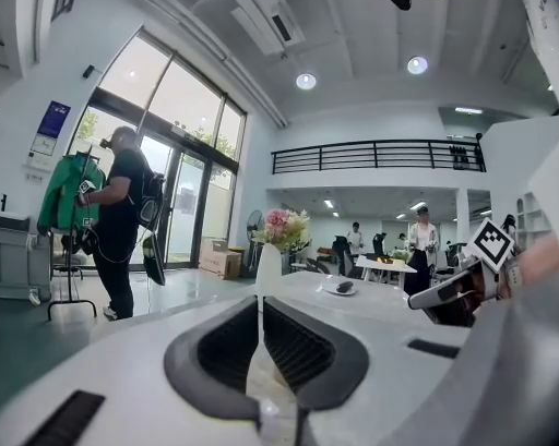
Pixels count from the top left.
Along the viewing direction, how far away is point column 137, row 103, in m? It's about 1.635 meters away.
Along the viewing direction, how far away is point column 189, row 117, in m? It's about 2.583 meters away.
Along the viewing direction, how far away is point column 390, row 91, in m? It's about 3.417 meters away.
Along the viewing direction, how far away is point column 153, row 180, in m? It's about 0.903 meters away.
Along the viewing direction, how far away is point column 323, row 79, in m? It's about 3.829 meters away.
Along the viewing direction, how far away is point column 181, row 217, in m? It's about 2.699 meters away.
